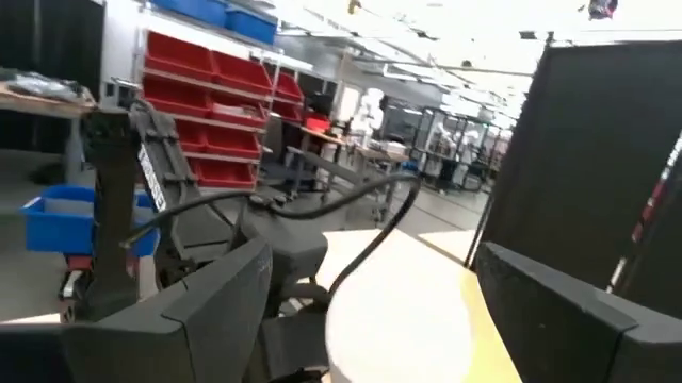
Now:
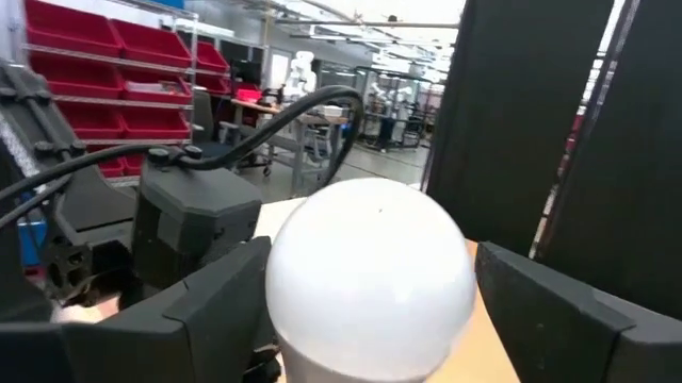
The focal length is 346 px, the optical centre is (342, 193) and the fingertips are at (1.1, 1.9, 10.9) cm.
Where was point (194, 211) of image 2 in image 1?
[276, 250]
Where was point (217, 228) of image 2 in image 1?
[292, 266]
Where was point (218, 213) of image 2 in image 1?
[294, 255]
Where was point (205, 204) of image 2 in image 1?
[285, 246]
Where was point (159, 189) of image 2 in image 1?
[253, 229]
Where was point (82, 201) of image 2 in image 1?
[191, 223]
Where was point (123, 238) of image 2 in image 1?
[220, 257]
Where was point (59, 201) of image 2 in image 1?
[174, 221]
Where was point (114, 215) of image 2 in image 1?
[214, 237]
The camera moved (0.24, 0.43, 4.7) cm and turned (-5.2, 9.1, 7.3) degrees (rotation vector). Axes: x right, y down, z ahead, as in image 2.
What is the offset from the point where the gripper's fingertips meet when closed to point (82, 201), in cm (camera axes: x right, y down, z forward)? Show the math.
Match in image 1: (191, 223)
Lens distortion: too large to triangulate
Depth ≈ 23.0 cm
Right of the camera ≈ -17.6 cm
Down from the camera ≈ 0.6 cm
From the fingertips = (right, down, depth) - fingertips = (-17.6, 0.6, 23.0) - (1.1, 1.9, 10.9) = (-18.7, -1.3, 12.1) cm
Between the fingers? no
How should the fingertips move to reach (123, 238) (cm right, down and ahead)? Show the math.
Match in image 1: (220, 257)
Lens distortion: too large to triangulate
Depth ≈ 21.7 cm
Right of the camera ≈ -14.0 cm
Down from the camera ≈ 2.9 cm
From the fingertips = (right, down, depth) - fingertips = (-14.0, 2.9, 21.7) - (1.1, 1.9, 10.9) = (-15.1, 1.0, 10.8) cm
Between the fingers? no
